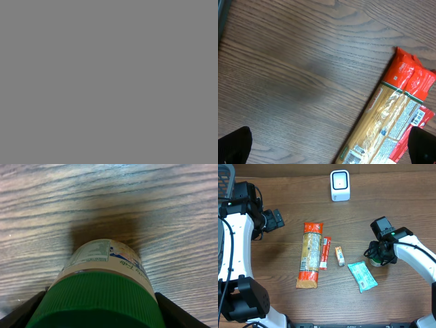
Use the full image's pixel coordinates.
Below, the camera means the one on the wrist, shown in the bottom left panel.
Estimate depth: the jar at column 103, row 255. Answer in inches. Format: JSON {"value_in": 3.7}
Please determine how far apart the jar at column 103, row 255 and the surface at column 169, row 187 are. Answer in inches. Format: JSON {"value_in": 2.9}
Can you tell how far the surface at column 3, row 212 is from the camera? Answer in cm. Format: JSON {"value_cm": 12.3}
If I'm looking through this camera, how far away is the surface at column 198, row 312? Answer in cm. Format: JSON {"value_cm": 14.9}
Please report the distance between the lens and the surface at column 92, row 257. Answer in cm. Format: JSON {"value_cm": 9.2}
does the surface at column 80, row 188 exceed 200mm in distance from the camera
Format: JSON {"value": false}
